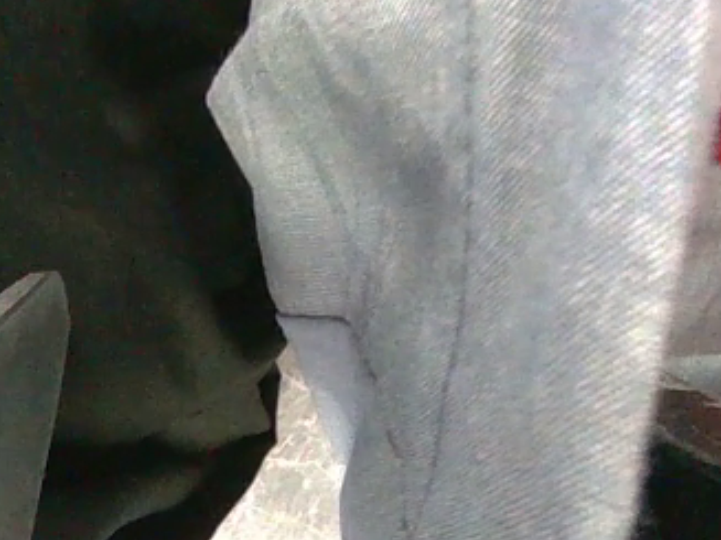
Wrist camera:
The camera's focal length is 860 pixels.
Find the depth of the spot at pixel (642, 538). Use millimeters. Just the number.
81
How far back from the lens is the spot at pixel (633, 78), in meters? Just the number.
0.077
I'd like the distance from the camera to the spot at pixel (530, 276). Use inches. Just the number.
3.5
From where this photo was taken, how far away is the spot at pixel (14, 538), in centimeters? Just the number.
11.7
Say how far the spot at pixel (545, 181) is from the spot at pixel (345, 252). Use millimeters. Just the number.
55
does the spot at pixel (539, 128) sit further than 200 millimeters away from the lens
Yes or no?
no
